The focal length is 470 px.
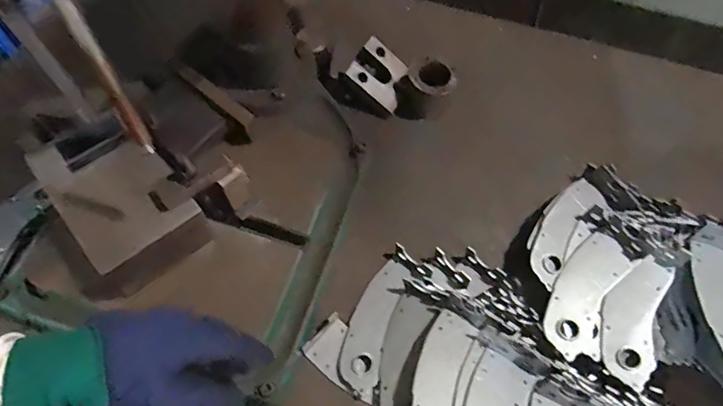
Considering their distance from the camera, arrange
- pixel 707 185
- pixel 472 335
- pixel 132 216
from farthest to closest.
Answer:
pixel 707 185 > pixel 472 335 > pixel 132 216

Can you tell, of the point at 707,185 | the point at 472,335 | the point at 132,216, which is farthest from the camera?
the point at 707,185

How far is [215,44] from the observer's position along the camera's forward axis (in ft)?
1.963

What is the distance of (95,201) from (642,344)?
0.633 metres

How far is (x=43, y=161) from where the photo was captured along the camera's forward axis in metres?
0.524

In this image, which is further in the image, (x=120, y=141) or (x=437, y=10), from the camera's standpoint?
(x=437, y=10)

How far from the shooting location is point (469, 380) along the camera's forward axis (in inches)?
20.31

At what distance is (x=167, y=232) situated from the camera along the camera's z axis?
49.4 cm

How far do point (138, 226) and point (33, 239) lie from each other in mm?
195

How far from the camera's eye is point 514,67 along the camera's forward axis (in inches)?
33.30

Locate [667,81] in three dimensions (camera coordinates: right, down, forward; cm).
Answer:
(53.2, -21.1, 81.0)

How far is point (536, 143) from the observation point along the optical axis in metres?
0.852

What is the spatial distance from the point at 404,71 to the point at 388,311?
390 mm

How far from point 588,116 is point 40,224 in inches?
34.27

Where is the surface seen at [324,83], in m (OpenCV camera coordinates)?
(-0.058, -0.187, 0.733)

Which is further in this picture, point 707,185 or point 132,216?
point 707,185

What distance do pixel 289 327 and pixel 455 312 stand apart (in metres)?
0.200

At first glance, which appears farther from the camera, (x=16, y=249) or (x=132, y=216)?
(x=16, y=249)

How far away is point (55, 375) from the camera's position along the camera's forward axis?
321mm

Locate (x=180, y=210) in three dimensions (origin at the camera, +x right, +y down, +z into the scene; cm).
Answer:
(-19.4, 0.8, 49.9)

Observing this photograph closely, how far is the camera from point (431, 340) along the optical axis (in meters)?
0.547

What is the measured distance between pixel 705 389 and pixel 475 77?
632 mm

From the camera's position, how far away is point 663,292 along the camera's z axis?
56.5 centimetres
